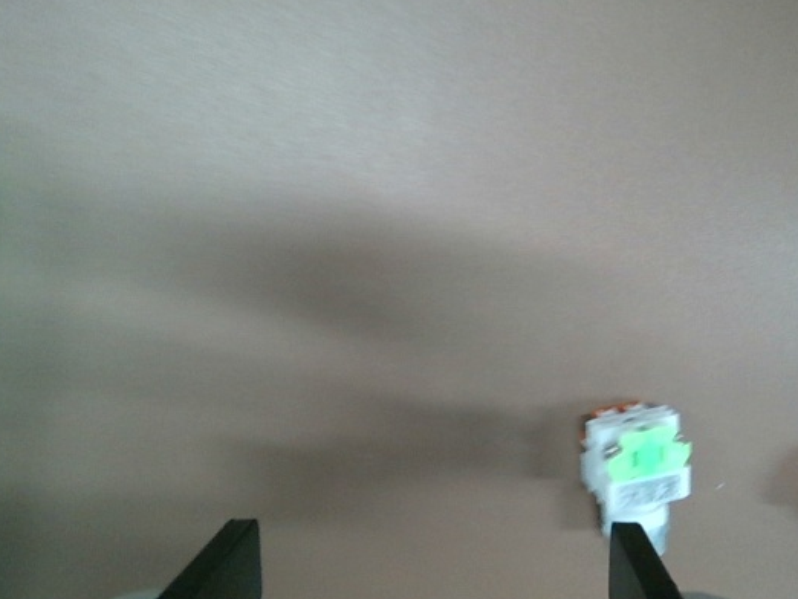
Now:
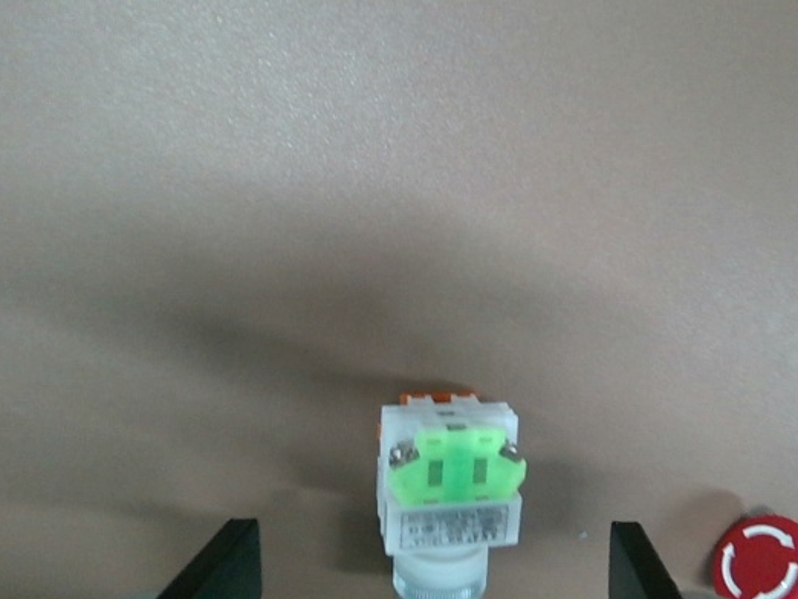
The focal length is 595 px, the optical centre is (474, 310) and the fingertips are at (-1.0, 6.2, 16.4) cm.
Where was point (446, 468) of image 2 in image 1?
[641, 455]
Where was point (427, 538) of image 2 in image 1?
[633, 500]
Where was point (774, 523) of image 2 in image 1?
out of view
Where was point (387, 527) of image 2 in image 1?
[605, 494]
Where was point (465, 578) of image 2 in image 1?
[656, 522]
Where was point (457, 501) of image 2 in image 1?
[650, 475]
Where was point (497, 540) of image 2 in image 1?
[675, 496]
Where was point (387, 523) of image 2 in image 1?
[605, 492]
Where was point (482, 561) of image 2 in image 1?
[664, 511]
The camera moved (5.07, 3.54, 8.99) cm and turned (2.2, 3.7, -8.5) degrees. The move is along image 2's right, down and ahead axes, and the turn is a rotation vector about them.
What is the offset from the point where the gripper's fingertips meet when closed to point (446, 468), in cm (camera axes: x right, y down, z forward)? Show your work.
Match in image 1: (641, 455)
Lens distortion: small
Corrected for the turn = (641, 455) rotated by (-2.2, -3.7, 8.5) degrees = (577, 497)
Parallax in x = 577 - 446 = 131 px
Pixels from centre = 577 - 474 = 103 px
Depth = (focal length * move right - pixels from centre * move ahead) / parallax = (595 * 5.07 - 103 * 8.99) / 131 = (3016.65 - 925.97) / 131 = 2090.68 / 131 = 16.0 cm
Right of the camera = (x - centre x) * depth / focal length = (446 - 474) * 16.0 / 595 = -0.8 cm
Down from the camera = (y - centre y) * depth / focal length = (468 - 310) * 16.0 / 595 = 4.2 cm
From the fingertips = (right, down, depth) - fingertips = (-0.8, 4.2, 16.0) - (-1.0, 6.2, 16.4) = (0.2, -2.0, -0.4) cm
Between the fingers? no
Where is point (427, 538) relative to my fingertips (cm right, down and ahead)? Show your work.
Match in image 1: (633, 500)
Lens distortion: small
Corrected for the turn = (633, 500) rotated by (-2.2, -3.7, 8.5) degrees = (563, 541)
Parallax in x = 563 - 427 = 136 px
Pixels from centre = 563 - 474 = 89 px
Depth = (focal length * move right - pixels from centre * move ahead) / parallax = (595 * 5.07 - 89 * 8.99) / 136 = (3016.65 - 800.11) / 136 = 2216.54 / 136 = 16.3 cm
Right of the camera = (x - centre x) * depth / focal length = (427 - 474) * 16.3 / 595 = -1.3 cm
Down from the camera = (y - centre y) * depth / focal length = (538 - 310) * 16.3 / 595 = 6.2 cm
From the fingertips = (right, down, depth) - fingertips = (-1.3, 6.2, 16.3) - (-1.0, 6.2, 16.4) = (-0.3, 0.0, -0.1) cm
Between the fingers? yes
